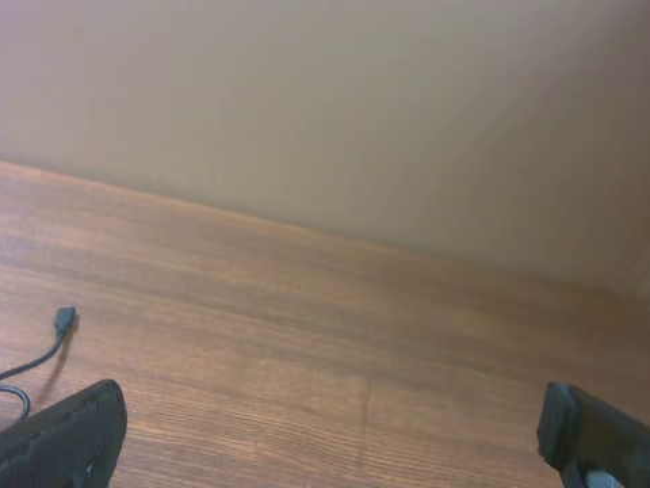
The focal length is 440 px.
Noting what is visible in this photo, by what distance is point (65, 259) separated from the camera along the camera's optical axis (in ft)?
1.45

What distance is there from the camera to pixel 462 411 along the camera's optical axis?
36.6 cm

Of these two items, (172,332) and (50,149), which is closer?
(172,332)

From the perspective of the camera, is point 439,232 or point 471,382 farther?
point 439,232

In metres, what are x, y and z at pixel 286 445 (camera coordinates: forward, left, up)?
(0.301, 0.026, -0.138)

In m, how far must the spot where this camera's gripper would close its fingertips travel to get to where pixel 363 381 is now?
0.29

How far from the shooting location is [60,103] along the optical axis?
0.58 metres

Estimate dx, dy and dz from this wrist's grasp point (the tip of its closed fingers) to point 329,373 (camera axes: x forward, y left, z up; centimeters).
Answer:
(27.8, -0.1, -7.5)

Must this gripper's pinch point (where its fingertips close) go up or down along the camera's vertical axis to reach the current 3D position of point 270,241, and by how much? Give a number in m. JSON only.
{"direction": "up", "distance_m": 0.037}

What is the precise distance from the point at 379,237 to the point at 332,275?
148mm

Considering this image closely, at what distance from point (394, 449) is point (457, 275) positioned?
32.5 centimetres

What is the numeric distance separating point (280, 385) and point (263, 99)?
374 millimetres

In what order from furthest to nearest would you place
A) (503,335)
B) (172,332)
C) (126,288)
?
(503,335) → (126,288) → (172,332)

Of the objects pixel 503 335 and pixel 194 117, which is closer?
pixel 503 335

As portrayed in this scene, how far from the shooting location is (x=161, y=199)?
2.005 feet

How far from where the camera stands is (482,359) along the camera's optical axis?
17.22 inches

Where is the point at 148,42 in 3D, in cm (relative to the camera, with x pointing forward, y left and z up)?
(54.8, 21.9, 24.9)

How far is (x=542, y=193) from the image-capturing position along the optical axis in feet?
1.99

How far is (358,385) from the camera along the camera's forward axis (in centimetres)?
36.8

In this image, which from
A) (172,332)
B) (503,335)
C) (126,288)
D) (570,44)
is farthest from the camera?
(570,44)

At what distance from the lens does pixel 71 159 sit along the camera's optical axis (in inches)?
24.25

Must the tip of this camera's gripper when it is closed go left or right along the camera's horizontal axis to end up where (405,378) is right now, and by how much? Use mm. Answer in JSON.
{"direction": "right", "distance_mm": 69}

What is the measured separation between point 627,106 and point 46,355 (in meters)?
0.69

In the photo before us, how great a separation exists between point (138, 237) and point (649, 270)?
28.56 inches

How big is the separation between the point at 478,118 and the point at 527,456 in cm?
40.6

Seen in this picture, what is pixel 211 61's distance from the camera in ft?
1.82

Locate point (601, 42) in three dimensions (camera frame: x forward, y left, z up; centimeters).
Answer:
(52.3, -34.1, 24.7)
